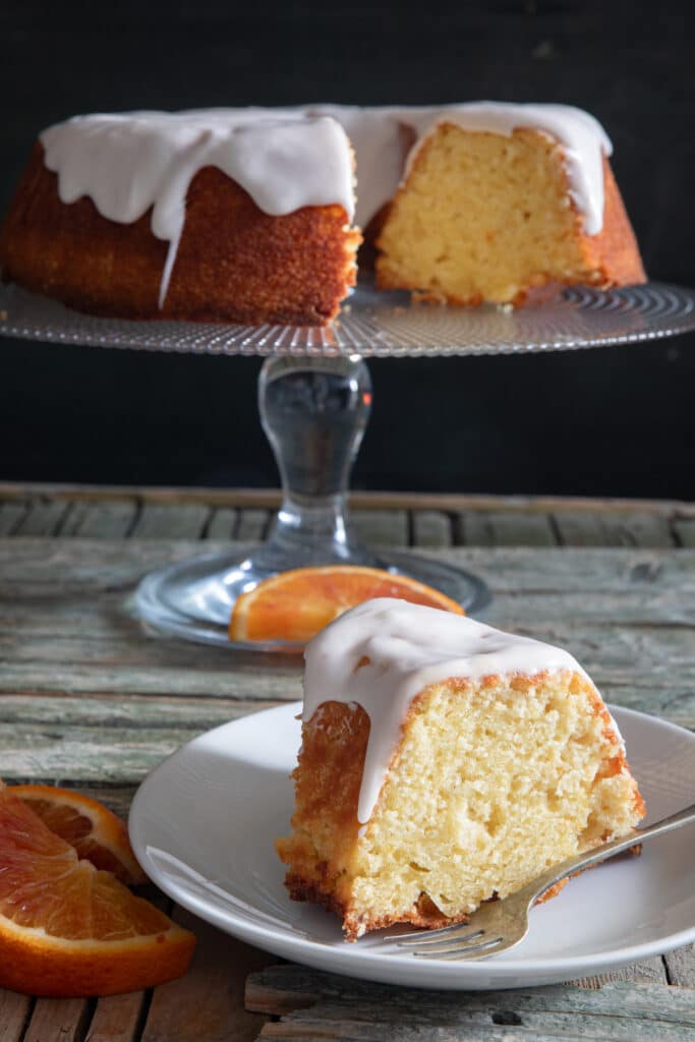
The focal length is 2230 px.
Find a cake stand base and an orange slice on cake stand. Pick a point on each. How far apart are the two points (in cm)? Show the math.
Cake stand base: at (235, 574), depth ≈ 85.5 cm
Orange slice on cake stand: at (321, 600), depth ≈ 78.4 cm
Offset across the image ≈ 3.4 cm
Depth offset = 85.5 - 78.4 = 7.1 cm
Distance = √(offset across the image² + depth offset²) = √(3.4² + 7.1²) = 7.9 cm
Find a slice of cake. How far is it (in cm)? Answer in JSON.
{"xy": [445, 767], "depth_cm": 57.6}
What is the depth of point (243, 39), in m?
1.08
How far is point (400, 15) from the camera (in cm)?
107.3
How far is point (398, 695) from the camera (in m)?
0.57
